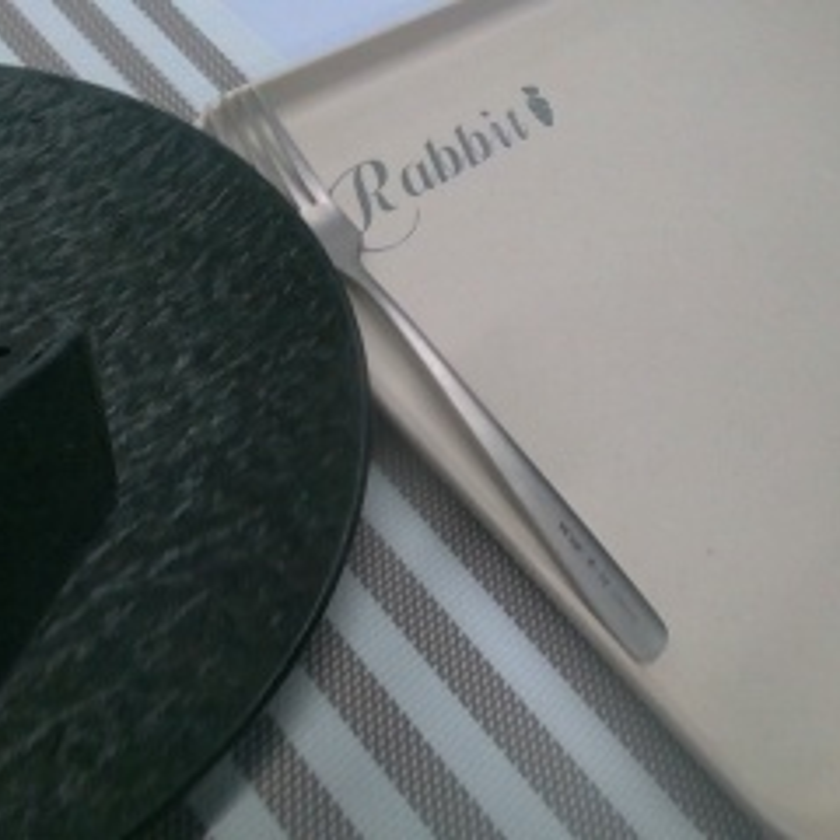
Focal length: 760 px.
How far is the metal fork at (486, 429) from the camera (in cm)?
21.4
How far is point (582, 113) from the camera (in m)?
0.266
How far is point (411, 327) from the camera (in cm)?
20.7
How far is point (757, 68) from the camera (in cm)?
29.6
